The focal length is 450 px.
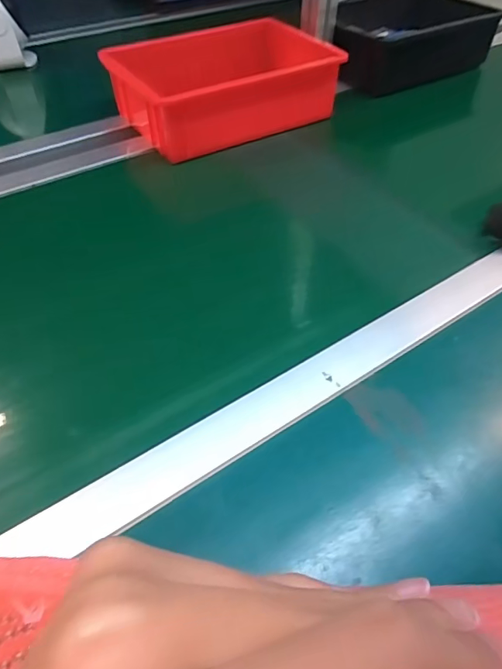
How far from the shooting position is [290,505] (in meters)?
0.294

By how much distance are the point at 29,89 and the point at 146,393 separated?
63.0cm

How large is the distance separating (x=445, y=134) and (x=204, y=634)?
1.570m

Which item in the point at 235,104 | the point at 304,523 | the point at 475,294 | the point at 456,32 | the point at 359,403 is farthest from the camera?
the point at 456,32

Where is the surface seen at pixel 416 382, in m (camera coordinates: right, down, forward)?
(0.134, 0.039, 0.366)

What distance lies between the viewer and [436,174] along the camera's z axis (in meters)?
1.411

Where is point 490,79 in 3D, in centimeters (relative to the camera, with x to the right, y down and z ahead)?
(77.2, -82.2, 145.1)

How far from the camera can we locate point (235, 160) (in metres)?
0.667

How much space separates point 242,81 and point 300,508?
0.528 metres

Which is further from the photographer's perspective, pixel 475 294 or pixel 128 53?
pixel 128 53

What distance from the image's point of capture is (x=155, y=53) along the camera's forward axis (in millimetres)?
636

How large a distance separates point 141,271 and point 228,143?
0.214 metres

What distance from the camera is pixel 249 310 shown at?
2.250 feet

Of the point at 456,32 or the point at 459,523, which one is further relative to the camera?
the point at 456,32

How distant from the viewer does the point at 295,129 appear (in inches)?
25.94

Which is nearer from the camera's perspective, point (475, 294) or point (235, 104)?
point (475, 294)

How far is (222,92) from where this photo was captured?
1.887ft

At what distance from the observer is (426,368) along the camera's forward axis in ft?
1.234

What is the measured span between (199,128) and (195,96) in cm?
3.7

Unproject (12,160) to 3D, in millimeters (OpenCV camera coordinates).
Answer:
(-319, -233, 603)

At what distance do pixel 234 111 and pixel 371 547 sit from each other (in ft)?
1.776

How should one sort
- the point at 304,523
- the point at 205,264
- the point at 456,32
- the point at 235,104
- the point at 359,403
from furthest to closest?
the point at 456,32 → the point at 205,264 → the point at 235,104 → the point at 359,403 → the point at 304,523

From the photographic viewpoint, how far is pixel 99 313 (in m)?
0.612
